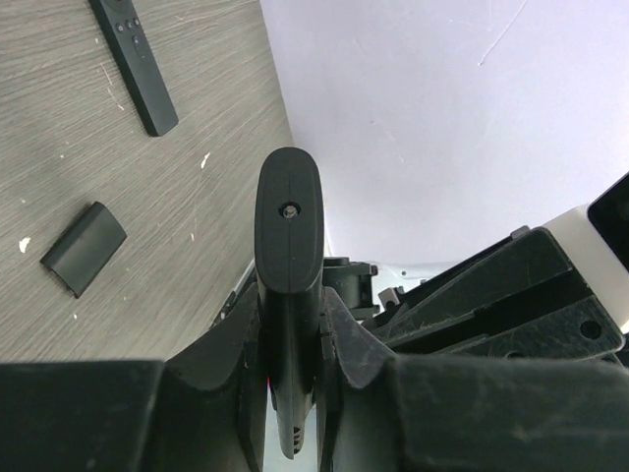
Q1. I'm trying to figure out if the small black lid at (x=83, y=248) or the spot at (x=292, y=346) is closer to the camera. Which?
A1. the spot at (x=292, y=346)

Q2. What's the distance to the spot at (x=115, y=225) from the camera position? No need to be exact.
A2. approx. 32 centimeters

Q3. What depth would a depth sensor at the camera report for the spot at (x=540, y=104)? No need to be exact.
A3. approx. 66 centimeters

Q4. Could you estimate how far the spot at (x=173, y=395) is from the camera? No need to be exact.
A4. approx. 4 centimeters

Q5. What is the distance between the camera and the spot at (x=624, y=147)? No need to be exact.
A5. approx. 67 centimeters

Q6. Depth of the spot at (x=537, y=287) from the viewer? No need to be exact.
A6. approx. 19 centimeters

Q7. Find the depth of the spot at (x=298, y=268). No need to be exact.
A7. approx. 8 centimeters

